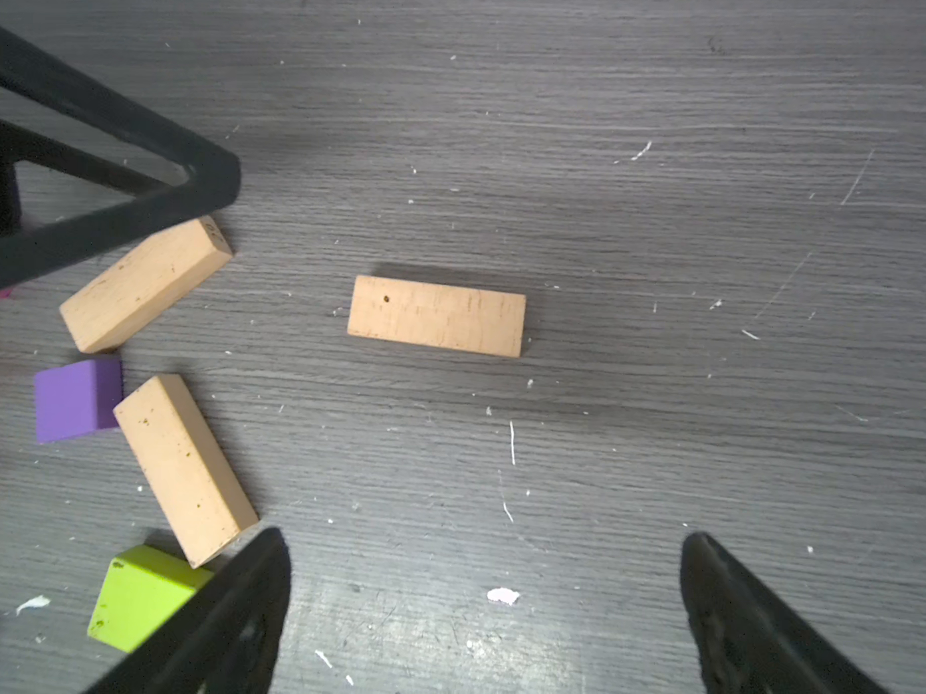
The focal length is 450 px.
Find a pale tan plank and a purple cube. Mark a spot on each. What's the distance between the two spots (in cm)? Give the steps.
Pale tan plank: at (209, 512), depth ≈ 18.5 cm
Purple cube: at (76, 390), depth ≈ 19.8 cm
Gap in the image plane ≈ 8.1 cm
Depth gap = 19.8 − 18.5 = 1.3 cm
Distance = √(gap in the image plane² + depth gap²) = √(8.1² + 1.3²) = 8.2 cm
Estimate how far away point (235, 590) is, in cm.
8.1
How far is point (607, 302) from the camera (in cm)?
19.5
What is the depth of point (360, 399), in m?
0.199
